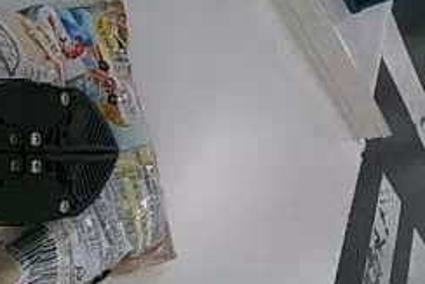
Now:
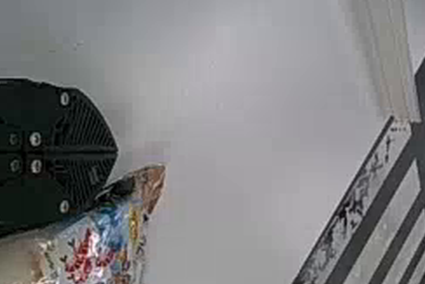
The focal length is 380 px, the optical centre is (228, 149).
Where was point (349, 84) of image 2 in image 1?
[315, 105]
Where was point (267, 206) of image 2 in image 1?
[273, 224]
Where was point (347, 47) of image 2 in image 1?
[302, 72]
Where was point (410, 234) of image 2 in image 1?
out of view
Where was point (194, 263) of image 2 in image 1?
out of view
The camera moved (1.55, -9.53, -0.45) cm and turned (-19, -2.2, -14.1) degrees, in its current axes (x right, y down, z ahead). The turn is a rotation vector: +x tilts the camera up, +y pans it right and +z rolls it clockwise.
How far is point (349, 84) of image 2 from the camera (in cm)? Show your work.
Match in image 1: (315, 105)
Lens distortion: small
Corrected for the turn = (315, 105) rotated by (19, 2.2, 14.1) degrees = (365, -5)
Shift in y = -5 - 84 = -89 px
Pixels from centre = -5 - 149 = -154 px
Depth = (focal length · move down - pixels from centre · move ahead) / shift = (380 · (-9.53) - (-154) · (-0.45)) / (-89) = (-3621.4 - 69.3) / (-89) = -3690.7 / (-89) = 41.5 cm
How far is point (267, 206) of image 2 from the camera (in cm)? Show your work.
Match in image 1: (273, 224)
Lens distortion: small
Corrected for the turn = (273, 224) rotated by (19, 2.2, 14.1) degrees = (283, 108)
Shift in y = 108 - 206 = -98 px
Pixels from centre = 108 - 149 = -41 px
Depth = (focal length · move down - pixels from centre · move ahead) / shift = (380 · (-9.53) - (-41) · (-0.45)) / (-98) = (-3621.4 - 18.45) / (-98) = -3639.85 / (-98) = 37.1 cm
